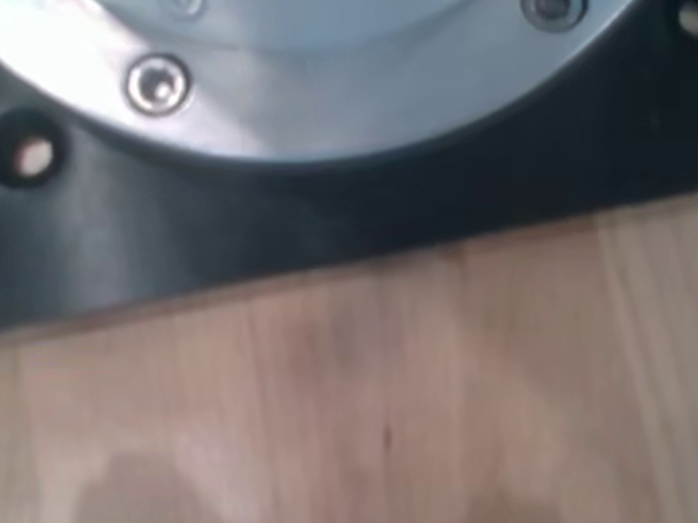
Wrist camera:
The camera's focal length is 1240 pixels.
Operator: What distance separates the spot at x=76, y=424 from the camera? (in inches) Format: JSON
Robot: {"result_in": 7}
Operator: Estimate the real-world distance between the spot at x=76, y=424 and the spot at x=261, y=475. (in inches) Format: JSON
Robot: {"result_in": 1}
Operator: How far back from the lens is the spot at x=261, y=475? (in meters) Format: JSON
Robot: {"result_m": 0.17}
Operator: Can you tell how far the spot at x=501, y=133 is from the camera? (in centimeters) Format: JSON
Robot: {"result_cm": 16}
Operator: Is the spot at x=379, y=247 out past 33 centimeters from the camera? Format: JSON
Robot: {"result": false}
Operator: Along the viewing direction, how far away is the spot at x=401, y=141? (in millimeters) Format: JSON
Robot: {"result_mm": 157}
